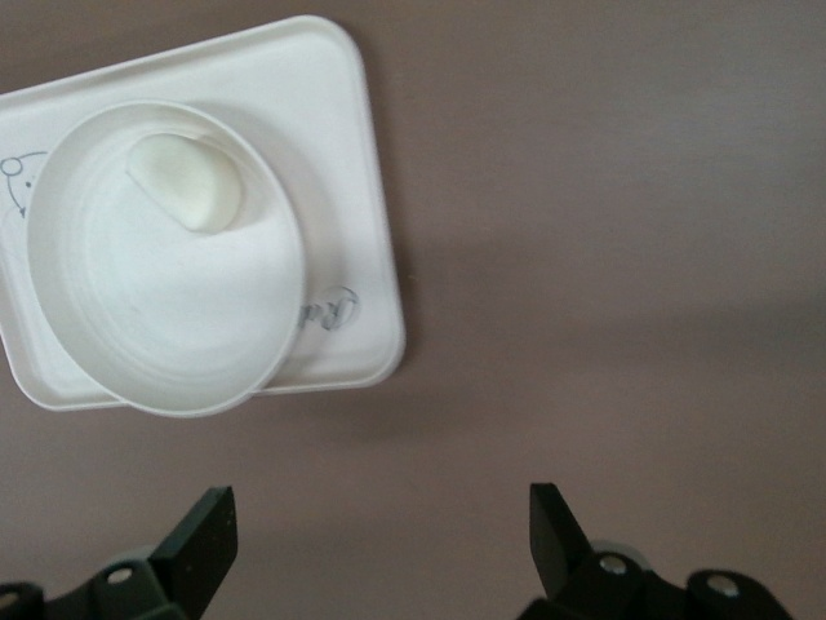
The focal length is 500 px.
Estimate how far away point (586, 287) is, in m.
0.28
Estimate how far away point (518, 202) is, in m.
0.28
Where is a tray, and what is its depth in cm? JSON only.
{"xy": [285, 83], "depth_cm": 29.5}
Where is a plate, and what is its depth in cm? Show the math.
Pixel: (178, 317)
Endpoints: (95, 114), (238, 401)
Size in pixels = √((238 − 95)² + (401 − 114)²) = 321 px
True size ≈ 19.9 cm
Depth = focal length × true size ÷ size in pixels = 500 × 19.9 ÷ 321 = 31.0 cm
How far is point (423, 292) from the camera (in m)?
0.30
